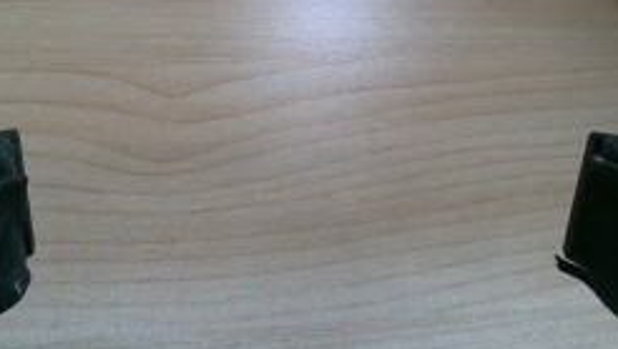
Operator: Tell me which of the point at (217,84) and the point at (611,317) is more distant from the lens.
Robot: The point at (217,84), by depth.
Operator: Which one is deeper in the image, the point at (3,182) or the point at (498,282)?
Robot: It's the point at (498,282).
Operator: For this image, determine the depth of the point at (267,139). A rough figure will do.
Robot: Roughly 6 inches from the viewpoint.
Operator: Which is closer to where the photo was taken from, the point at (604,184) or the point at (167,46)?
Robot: That's the point at (604,184).
